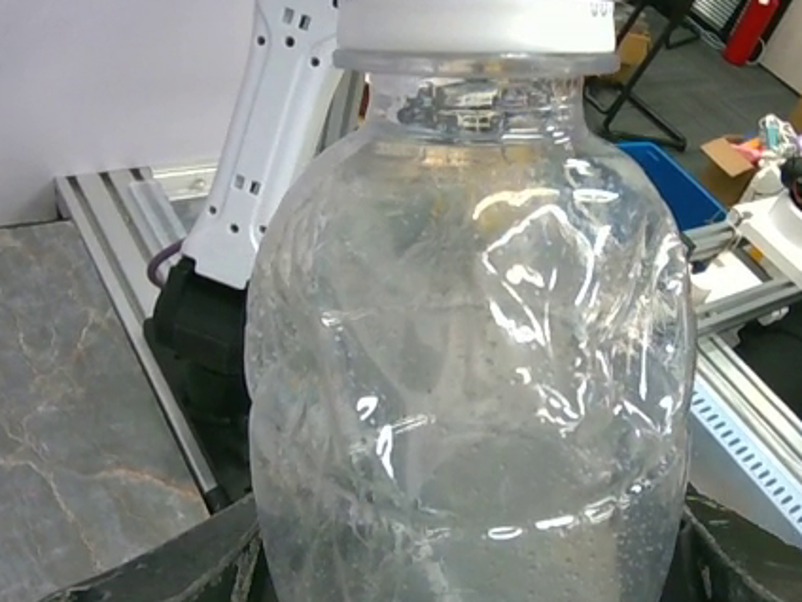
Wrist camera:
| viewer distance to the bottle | 76 millimeters |
